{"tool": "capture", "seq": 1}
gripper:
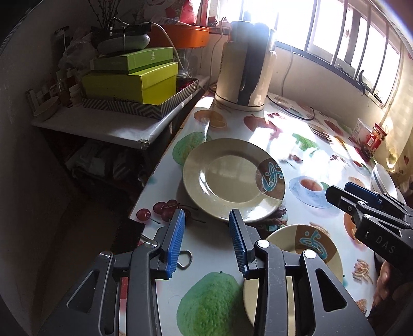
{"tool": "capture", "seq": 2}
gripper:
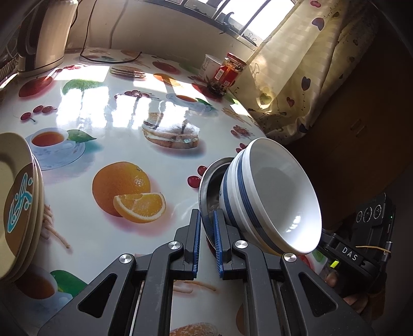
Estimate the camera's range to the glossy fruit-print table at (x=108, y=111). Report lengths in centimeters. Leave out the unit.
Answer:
19.1
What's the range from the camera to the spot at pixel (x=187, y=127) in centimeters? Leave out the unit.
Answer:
26.0
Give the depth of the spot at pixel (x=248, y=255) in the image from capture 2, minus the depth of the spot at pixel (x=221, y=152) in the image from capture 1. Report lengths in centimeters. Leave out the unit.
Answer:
-18.1
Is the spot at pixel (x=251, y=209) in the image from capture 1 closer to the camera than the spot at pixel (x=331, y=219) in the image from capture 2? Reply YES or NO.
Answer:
YES
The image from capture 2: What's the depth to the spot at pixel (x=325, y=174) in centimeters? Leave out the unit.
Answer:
79.1
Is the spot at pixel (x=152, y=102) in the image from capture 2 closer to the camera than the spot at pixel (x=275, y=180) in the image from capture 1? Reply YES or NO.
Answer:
NO
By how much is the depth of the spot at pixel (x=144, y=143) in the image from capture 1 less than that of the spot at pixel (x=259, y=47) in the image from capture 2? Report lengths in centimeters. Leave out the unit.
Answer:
18.2
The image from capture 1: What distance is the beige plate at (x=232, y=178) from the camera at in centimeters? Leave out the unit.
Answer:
22.2
